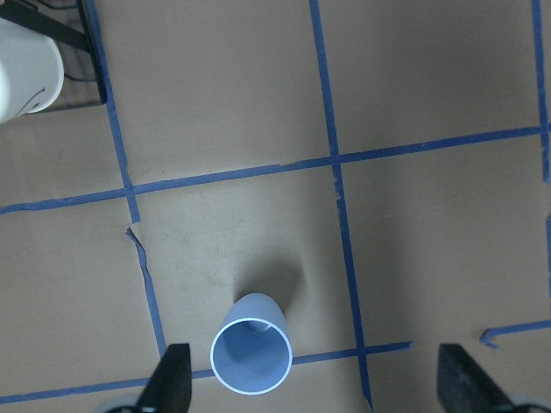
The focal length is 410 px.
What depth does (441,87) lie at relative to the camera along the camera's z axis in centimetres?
45.4

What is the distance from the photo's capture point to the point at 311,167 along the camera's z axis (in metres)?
0.468

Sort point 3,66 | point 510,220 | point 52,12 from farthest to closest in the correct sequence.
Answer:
point 510,220 → point 52,12 → point 3,66

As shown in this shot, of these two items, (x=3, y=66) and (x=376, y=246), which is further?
(x=376, y=246)

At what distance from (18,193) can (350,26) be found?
1.385 feet

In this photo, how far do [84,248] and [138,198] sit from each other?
9.0 cm

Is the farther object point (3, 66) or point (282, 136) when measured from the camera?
point (282, 136)

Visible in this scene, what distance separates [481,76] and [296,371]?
0.410m

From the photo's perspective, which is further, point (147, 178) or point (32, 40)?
point (147, 178)

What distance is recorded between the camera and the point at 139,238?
481 millimetres

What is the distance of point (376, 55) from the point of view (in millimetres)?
449

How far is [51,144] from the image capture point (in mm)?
465

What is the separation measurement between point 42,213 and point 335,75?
0.372m

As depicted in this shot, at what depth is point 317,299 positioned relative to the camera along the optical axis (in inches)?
19.37

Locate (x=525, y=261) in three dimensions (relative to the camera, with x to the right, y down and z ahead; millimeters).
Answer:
(300, 66, 484)

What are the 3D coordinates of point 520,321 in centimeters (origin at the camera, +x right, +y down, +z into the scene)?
(30.2, 14.2, 49.5)

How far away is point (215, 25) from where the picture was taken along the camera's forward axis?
1.460ft

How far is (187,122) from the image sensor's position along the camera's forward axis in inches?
18.13

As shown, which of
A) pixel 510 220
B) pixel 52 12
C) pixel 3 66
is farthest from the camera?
pixel 510 220

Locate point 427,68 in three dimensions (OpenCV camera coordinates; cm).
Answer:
(16.9, -15.4, 45.1)

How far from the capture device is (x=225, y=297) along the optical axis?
492mm

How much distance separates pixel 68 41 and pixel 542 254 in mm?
570

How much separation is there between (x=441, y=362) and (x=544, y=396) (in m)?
0.503
